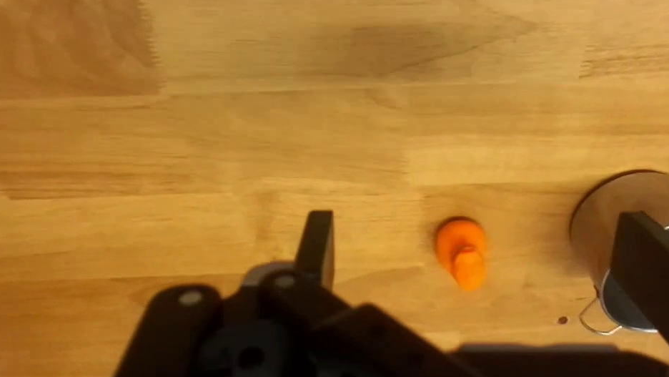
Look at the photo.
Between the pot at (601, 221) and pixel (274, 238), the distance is 233 millimeters.
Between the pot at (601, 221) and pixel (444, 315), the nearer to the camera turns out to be the pot at (601, 221).
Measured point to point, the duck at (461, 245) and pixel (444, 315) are 99 millimeters apart.
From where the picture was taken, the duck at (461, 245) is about 369 millimeters away.
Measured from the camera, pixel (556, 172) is 361 millimeters away.
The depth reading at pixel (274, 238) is 402 millimeters.
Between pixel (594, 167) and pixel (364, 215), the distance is 168 millimeters.
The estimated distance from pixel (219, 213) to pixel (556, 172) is 245 millimeters.
